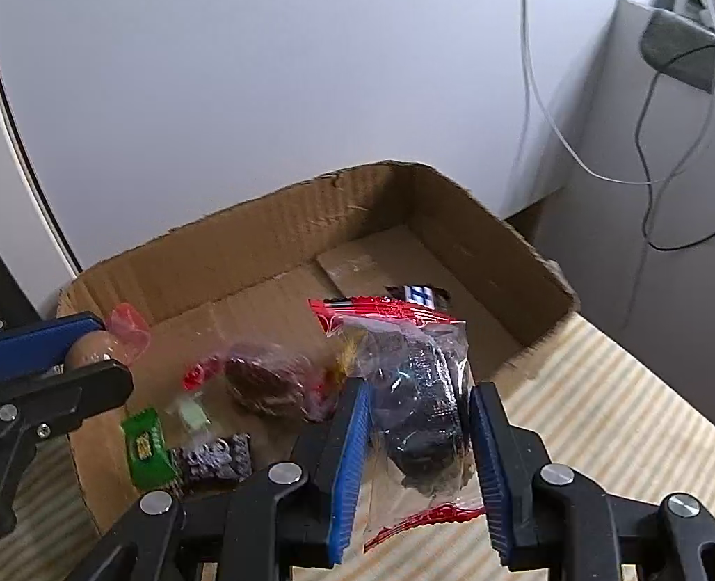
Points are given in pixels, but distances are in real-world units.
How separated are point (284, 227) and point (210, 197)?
0.057 m

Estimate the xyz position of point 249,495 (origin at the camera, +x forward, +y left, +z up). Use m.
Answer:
(0.073, 0.021, -0.039)

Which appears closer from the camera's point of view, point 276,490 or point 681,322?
point 276,490

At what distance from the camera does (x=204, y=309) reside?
0.912 ft

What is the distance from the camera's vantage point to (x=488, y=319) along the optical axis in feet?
0.888

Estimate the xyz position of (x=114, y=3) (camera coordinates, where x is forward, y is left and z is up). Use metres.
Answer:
(0.158, 0.133, 0.144)

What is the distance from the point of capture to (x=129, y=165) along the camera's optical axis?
0.743 feet

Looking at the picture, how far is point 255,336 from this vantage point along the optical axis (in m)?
0.265

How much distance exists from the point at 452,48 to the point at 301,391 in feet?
0.958

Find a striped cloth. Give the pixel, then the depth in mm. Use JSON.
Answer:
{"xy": [622, 471], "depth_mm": 195}

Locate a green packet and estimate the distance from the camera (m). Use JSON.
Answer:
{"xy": [147, 447], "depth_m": 0.199}

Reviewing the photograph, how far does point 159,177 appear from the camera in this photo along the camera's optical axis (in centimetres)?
24.5

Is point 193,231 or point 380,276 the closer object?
point 193,231

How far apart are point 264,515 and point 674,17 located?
1.954 ft

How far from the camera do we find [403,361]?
0.119 meters

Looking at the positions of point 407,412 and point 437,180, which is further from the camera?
point 437,180

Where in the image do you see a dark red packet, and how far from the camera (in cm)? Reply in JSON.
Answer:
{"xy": [267, 381], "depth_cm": 20.9}

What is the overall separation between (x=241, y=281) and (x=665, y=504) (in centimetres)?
27.1

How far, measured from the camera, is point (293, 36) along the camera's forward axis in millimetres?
236

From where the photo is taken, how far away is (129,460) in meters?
0.195
